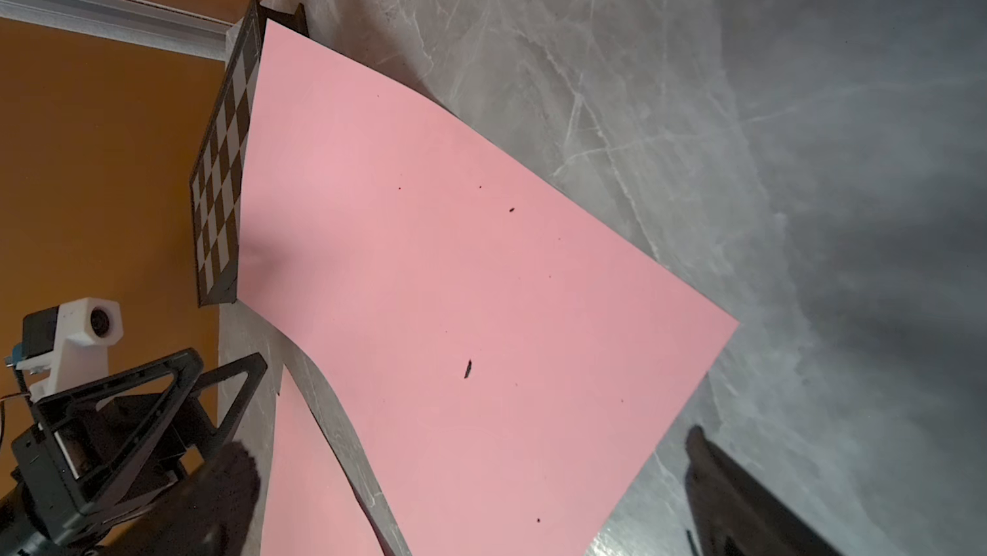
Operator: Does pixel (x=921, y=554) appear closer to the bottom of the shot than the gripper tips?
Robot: Yes
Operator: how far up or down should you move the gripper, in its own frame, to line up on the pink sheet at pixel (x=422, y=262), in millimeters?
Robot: Down: 43 millimeters
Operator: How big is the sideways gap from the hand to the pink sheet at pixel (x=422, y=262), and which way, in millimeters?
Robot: Left: 27 millimeters
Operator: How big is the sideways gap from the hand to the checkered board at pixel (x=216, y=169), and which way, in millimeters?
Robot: Left: 258 millimeters
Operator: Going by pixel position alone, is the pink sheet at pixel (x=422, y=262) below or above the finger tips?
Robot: Above
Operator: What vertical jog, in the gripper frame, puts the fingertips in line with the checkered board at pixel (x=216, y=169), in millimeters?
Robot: Down: 74 millimeters
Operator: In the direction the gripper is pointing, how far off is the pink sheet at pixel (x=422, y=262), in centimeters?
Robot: 14.3 centimeters
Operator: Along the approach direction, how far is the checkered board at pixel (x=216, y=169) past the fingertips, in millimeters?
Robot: 355 millimeters
